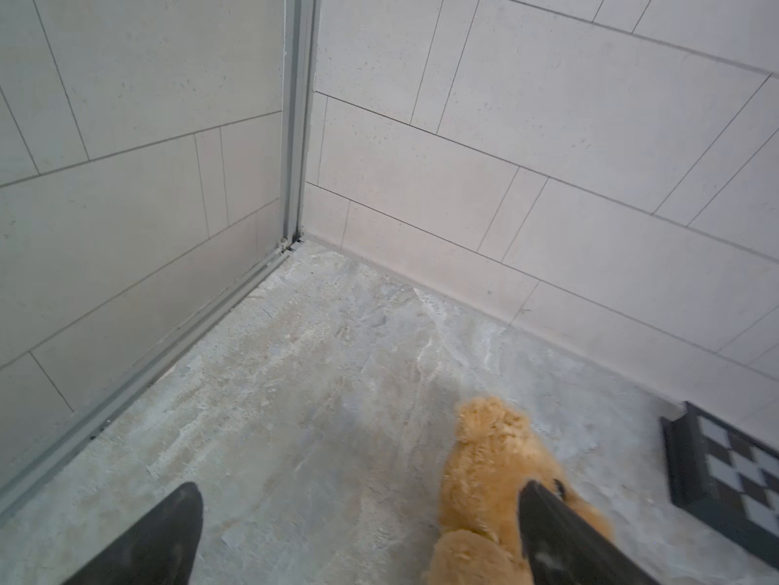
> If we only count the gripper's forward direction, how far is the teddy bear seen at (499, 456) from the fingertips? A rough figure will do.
Roughly 4 inches ahead of the tips.
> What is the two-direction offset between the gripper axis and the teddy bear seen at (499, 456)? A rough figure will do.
Move 4 inches to the right and 4 inches down.
